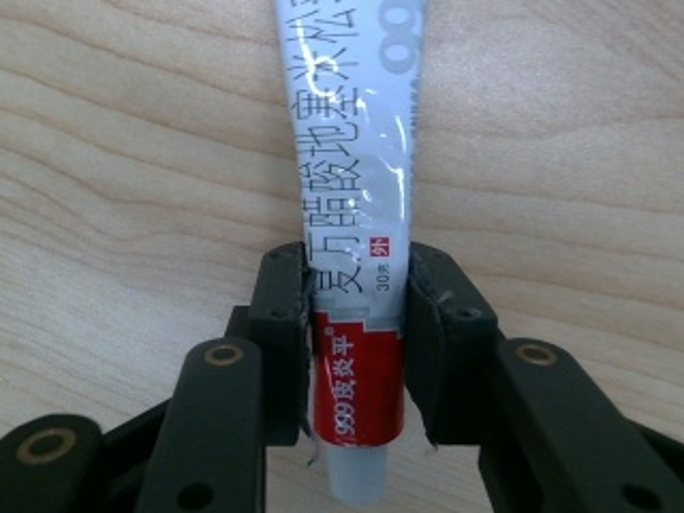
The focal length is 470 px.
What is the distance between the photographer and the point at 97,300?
0.11 meters

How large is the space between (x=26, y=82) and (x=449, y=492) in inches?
5.67

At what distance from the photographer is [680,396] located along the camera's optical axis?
0.12 metres

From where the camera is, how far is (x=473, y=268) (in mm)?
111

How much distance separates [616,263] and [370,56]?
0.08 m

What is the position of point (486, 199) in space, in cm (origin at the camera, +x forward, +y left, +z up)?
(10.6, -3.2, 1.3)

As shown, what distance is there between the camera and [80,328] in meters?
0.11

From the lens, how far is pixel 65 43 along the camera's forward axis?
0.09m

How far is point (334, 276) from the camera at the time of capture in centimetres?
8.2

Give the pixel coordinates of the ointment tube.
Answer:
[358, 266]

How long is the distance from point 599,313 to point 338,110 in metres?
0.08

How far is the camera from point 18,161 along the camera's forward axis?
0.10 m

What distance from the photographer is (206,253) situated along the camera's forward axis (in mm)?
105

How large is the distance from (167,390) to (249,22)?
0.09 metres

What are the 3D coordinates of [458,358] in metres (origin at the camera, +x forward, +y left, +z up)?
(0.076, -0.019, -0.016)
